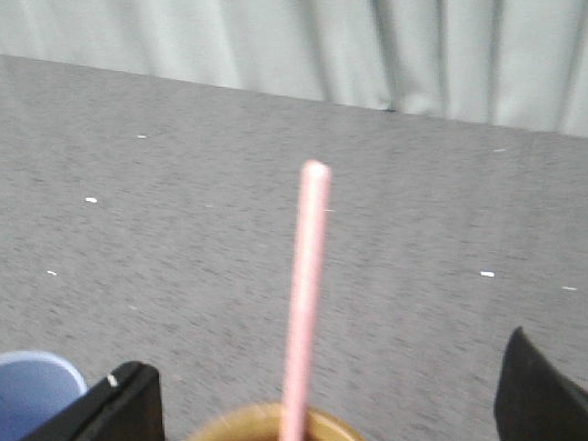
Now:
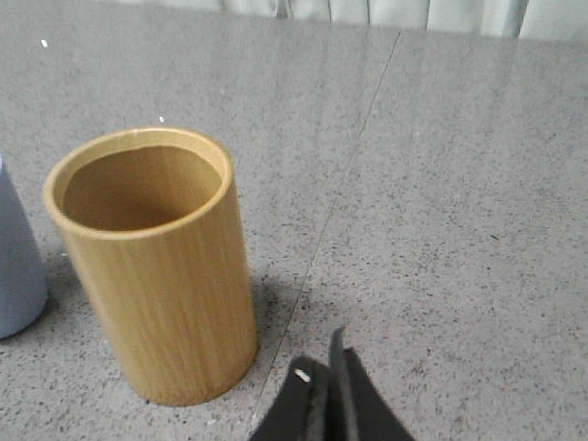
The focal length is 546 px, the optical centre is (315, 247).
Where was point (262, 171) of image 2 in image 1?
[379, 330]
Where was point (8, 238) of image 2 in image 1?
out of view
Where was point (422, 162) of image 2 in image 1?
[579, 333]
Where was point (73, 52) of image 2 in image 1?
[171, 150]
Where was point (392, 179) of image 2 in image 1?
hidden
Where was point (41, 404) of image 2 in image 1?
out of view
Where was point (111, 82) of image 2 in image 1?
[209, 191]
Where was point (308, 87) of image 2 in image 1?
[427, 208]
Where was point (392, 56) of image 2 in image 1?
[524, 168]
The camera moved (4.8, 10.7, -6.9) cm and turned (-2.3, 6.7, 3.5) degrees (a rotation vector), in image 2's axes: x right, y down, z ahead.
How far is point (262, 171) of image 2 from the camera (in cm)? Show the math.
Same point in image 1: (379, 330)
Lens distortion: small
Without the rotation = (379, 330) rotated by (2.3, -6.7, -3.5) degrees = (319, 305)
Disparity in y = 305 − 171 = 134 px
Pixels from centre = 305 − 247 = 58 px
Depth = (focal length × move down − pixels from centre × move ahead) / disparity = (546 × 10.7 − 58 × (-6.9)) / 134 = (5842.2 − (-400.2)) / 134 = 6242.4 / 134 = 46.6 cm
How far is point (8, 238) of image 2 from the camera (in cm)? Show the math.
Same point in image 1: out of view, so can't triangulate
Depth ≈ 30.5 cm
